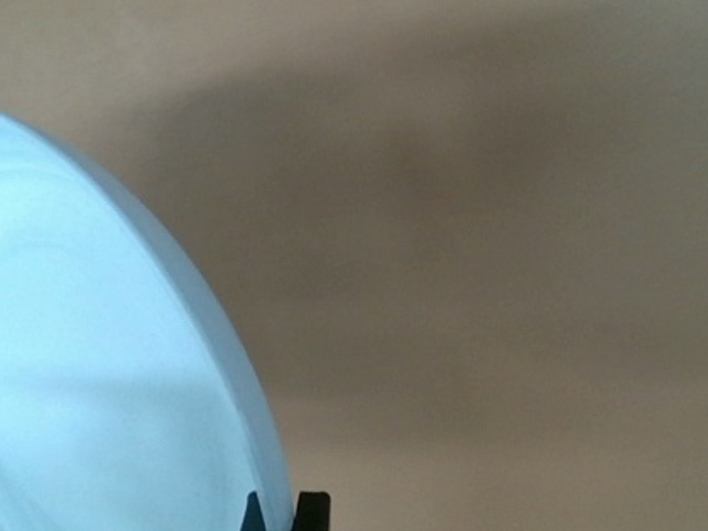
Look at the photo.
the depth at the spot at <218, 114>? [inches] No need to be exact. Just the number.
16
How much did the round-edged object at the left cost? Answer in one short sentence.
I can't tell its price from the photo.
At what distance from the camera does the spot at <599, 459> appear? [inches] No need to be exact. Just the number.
16
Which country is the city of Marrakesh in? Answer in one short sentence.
Marrakesh is in Morocco.
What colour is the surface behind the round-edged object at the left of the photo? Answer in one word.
Brown
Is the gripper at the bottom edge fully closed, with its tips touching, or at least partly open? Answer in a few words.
At least partly open.
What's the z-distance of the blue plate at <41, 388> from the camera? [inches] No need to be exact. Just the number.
7
